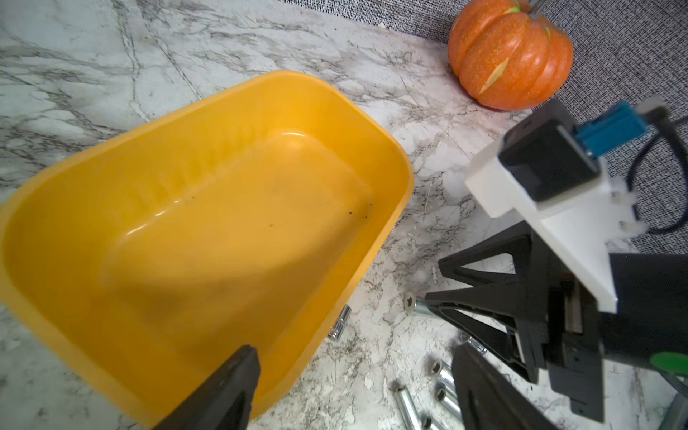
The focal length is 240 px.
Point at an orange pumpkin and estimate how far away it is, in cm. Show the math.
Pixel: (510, 51)
Opposite edges: (458, 16), (553, 93)
Apparent size = √((553 - 458)² + (93 - 16)²) = 122 px
Physical size ≈ 20.2 cm
Distance from the camera = focal length × physical size / apparent size = 240 × 20.2 / 122 = 39.7 cm
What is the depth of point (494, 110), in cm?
46.6
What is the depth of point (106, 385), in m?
0.094
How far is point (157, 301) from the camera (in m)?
0.157
